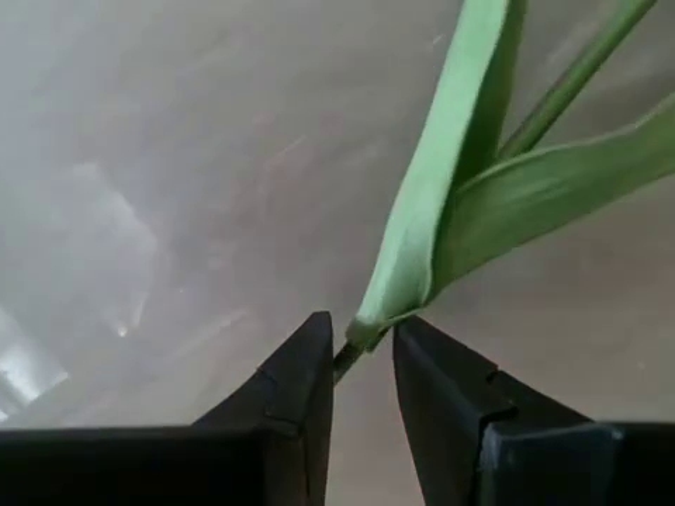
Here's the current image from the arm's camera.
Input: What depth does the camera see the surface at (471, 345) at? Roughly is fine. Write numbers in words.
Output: twelve centimetres
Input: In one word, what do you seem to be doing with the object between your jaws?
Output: Grasping
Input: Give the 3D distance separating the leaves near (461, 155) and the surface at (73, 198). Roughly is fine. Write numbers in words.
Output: nine centimetres
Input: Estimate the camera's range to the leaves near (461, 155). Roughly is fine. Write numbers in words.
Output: ten centimetres
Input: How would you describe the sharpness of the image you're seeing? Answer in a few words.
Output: Slightly soft, not crisp
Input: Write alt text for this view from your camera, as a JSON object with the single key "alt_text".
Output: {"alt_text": "Two black gripper jaws on either side of the base of a green stem with long leaves, above a shiny grey surface."}
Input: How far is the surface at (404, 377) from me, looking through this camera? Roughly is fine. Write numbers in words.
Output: ten centimetres
